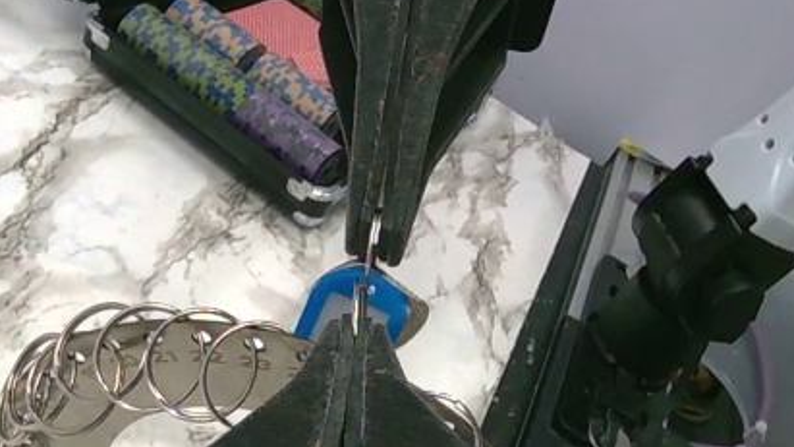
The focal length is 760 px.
Is the blue tag at (x=395, y=306) less than 0.035 m away from the gripper tips or not?
[1] No
[2] Yes
2
